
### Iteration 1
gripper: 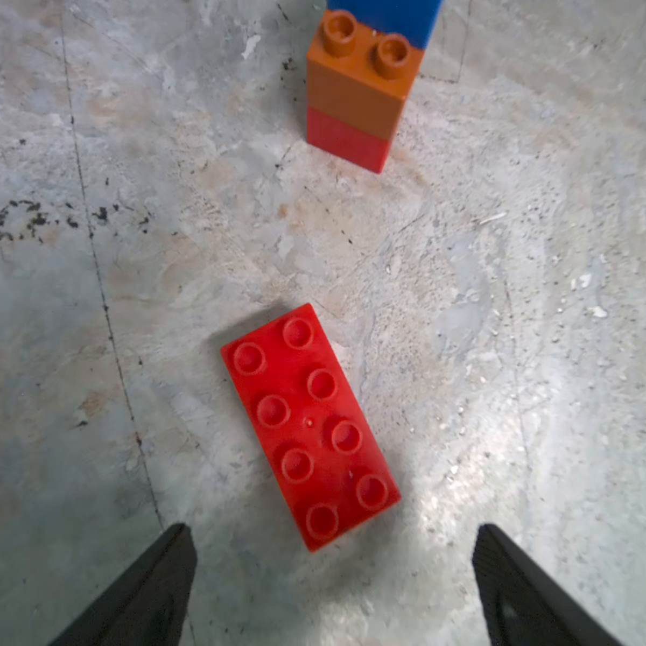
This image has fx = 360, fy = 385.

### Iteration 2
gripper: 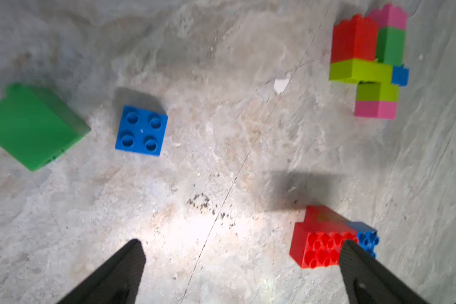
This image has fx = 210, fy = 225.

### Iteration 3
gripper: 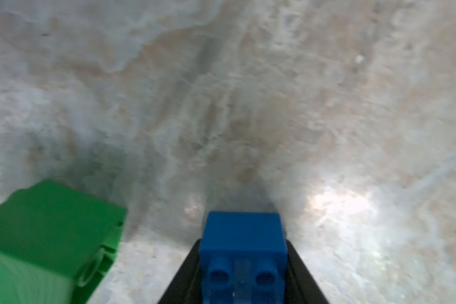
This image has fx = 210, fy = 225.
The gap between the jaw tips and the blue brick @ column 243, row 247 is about 2.4 cm.
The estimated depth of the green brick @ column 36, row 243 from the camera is 7.1 cm.
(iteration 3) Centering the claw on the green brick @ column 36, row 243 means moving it 7.1 cm left and 2.3 cm up.
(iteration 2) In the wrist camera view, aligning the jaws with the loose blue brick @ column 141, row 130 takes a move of 7.7 cm left and 1.5 cm up.
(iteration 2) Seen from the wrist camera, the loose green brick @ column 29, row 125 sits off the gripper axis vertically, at 3.3 cm up.
